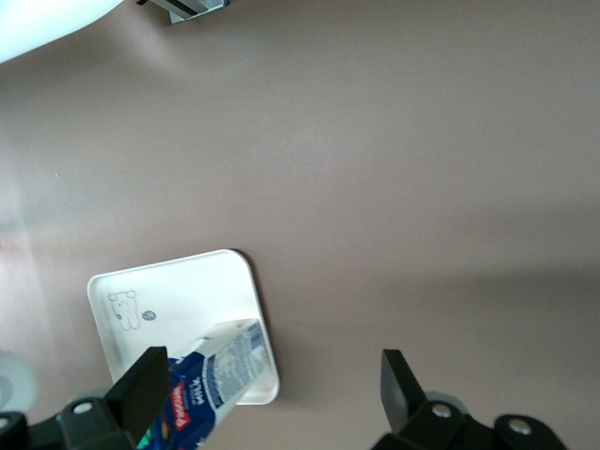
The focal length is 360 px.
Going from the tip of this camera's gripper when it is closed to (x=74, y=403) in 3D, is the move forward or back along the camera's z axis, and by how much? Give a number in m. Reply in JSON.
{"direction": "back", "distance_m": 0.056}

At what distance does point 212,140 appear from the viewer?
1.543ft

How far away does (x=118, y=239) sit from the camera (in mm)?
556

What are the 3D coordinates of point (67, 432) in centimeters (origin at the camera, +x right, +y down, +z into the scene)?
(-6.3, 5.5, 9.7)

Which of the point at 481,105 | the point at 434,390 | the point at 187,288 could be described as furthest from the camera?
the point at 187,288

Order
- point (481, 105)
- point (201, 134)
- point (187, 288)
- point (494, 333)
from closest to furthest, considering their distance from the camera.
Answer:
point (481, 105) < point (494, 333) < point (201, 134) < point (187, 288)

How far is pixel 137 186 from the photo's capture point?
0.527 m

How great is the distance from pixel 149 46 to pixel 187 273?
1.027 feet

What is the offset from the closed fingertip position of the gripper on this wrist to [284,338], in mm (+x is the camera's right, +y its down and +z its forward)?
(-13, 89, 314)

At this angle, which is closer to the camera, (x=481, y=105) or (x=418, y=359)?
(x=481, y=105)

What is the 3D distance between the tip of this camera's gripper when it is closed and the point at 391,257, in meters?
0.273

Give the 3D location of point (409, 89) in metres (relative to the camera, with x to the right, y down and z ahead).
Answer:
(0.112, -0.143, 0.378)

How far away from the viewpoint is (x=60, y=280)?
0.620 meters

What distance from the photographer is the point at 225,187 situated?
47.4 cm

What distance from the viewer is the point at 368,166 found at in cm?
40.5

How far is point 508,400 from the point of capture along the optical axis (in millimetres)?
390

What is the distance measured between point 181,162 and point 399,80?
0.977 ft

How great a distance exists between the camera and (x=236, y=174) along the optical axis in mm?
465

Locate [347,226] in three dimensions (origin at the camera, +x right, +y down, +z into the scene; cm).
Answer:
(5.2, 0.0, 42.4)

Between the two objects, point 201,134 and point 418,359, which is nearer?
point 418,359

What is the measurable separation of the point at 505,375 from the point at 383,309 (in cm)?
14.4

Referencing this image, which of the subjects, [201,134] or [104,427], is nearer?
[104,427]

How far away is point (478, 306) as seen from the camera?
1.268 feet

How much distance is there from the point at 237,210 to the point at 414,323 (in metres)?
0.257

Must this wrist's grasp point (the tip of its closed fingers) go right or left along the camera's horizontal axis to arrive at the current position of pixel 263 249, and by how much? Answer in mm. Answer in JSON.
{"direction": "left", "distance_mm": 39}

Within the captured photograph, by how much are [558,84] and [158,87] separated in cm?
46.1

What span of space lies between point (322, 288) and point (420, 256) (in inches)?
4.89
